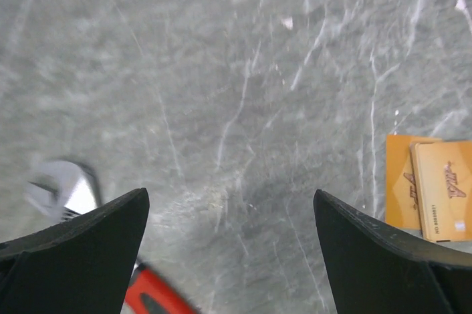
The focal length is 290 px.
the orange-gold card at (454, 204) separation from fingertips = 22 cm
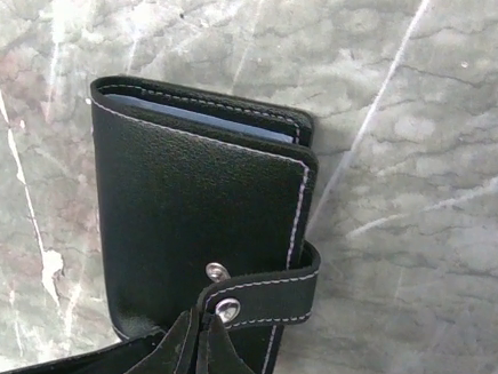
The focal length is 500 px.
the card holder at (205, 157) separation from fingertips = 5 cm
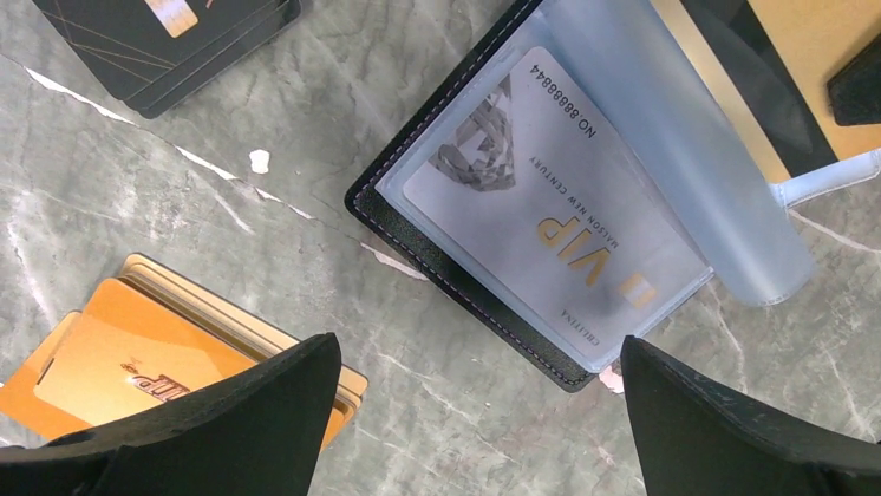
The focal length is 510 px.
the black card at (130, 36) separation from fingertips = 12 cm
